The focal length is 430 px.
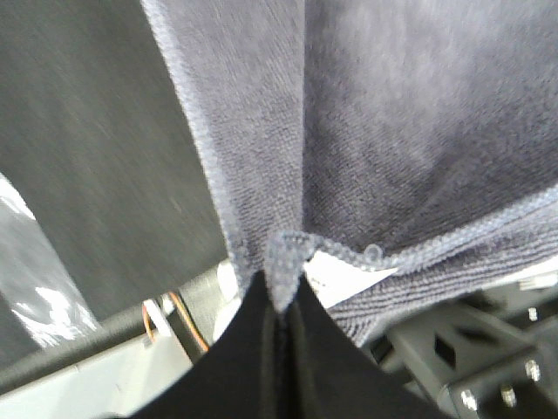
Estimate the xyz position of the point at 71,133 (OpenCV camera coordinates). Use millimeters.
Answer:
(-130, -36, 274)

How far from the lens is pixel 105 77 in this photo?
26.7cm

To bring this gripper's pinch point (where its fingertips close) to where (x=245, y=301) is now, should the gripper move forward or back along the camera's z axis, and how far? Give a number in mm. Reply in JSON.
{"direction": "back", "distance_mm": 23}

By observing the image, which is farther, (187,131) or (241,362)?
(187,131)

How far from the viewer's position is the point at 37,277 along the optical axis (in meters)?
0.298

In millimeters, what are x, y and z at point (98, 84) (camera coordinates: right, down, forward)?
(-111, -66, 268)

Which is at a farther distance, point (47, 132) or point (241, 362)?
point (47, 132)

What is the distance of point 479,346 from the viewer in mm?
346

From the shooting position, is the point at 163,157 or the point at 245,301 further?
the point at 163,157

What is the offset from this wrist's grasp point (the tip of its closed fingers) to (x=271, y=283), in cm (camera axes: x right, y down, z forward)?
(-0.1, -0.9, -1.5)

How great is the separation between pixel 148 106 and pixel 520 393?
32.0 cm

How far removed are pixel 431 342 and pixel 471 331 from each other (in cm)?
3.5

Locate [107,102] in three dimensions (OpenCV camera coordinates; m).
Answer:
(-0.106, -0.055, 0.271)

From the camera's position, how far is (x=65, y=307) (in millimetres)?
306

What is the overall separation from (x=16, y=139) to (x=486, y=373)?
355 mm

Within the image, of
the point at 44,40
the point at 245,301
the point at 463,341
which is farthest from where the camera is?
the point at 463,341

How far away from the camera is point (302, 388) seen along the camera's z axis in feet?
0.222

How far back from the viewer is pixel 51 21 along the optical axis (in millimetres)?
257

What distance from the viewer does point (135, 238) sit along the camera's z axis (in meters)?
0.297

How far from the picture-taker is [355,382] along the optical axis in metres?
0.068

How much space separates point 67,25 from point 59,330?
20.7 cm

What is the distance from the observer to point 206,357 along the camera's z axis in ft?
0.251

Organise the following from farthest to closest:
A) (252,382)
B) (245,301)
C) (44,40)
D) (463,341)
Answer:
(463,341) → (44,40) → (245,301) → (252,382)

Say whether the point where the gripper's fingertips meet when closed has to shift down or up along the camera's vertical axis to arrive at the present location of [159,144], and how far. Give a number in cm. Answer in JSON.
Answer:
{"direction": "up", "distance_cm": 6.2}

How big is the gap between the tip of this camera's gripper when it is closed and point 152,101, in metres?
0.193
